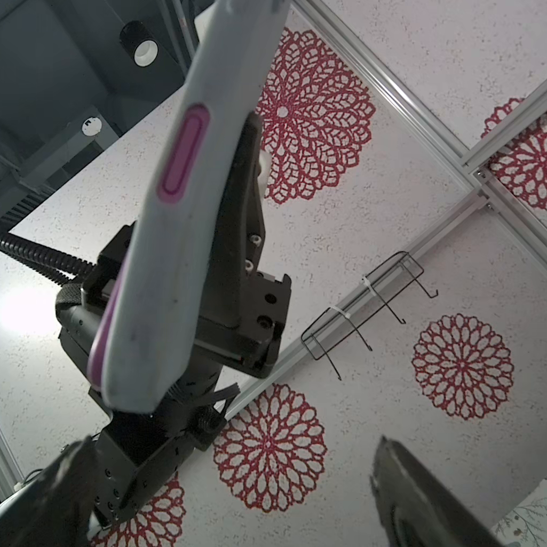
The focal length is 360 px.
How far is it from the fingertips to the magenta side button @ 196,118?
Around 3 in, I'd say.

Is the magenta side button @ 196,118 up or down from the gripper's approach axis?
Move up.

